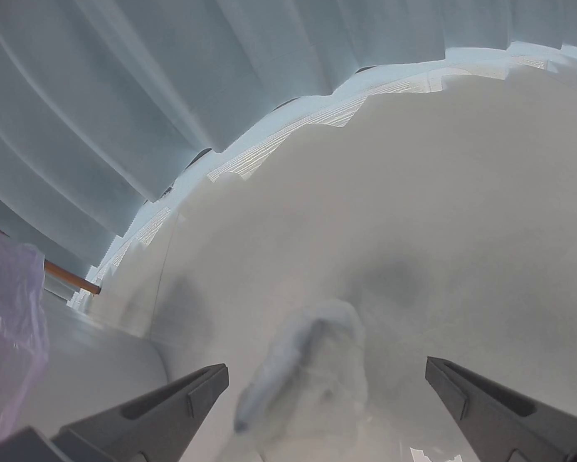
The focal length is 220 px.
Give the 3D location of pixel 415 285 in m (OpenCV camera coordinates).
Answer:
(0.086, 0.036, 0.126)

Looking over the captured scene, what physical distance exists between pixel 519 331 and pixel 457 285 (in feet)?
0.167

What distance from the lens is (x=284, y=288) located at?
18.5cm

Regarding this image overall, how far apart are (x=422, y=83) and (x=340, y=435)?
1.437 feet

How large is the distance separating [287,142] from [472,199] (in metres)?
0.278

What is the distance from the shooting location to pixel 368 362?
11.4 cm

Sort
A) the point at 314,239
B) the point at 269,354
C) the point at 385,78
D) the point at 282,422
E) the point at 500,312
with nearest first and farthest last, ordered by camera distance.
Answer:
the point at 500,312, the point at 282,422, the point at 269,354, the point at 314,239, the point at 385,78

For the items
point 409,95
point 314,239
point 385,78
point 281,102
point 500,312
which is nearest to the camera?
point 500,312

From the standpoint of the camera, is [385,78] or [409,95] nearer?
[409,95]

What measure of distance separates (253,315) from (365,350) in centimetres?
10.6

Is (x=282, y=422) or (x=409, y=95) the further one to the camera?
(x=409, y=95)

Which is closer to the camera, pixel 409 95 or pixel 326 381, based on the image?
pixel 326 381

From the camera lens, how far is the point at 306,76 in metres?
0.366

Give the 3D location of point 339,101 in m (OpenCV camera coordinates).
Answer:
(0.079, -0.228, 0.343)

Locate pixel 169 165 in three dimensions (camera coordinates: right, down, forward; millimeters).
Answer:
(-258, -143, 443)

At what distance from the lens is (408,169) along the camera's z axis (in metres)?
0.187

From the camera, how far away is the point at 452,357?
88mm

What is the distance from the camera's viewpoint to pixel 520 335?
0.069 meters

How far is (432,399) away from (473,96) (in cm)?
34.6

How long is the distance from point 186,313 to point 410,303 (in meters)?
0.246

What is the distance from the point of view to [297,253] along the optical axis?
0.201 meters

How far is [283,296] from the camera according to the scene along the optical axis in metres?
0.181

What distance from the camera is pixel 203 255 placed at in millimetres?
289
